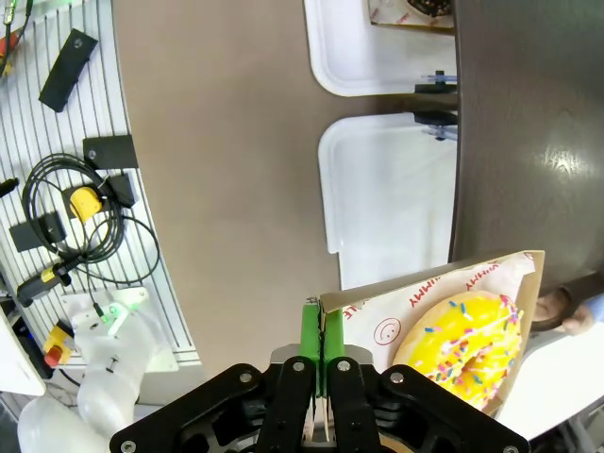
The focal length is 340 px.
Q: Is the yellow sprinkled donut at (461,344) in excess of 90 mm from the lens? Write 1 for yes and 0 for no.
A: 1
Q: The surface at (406,132) closer than 300 mm to the lens? Write 1 for yes and 0 for no.
A: 0
Q: Would you say the surface at (353,158) lies more than 300 mm from where the camera is? Write 1 for yes and 0 for no.
A: 1
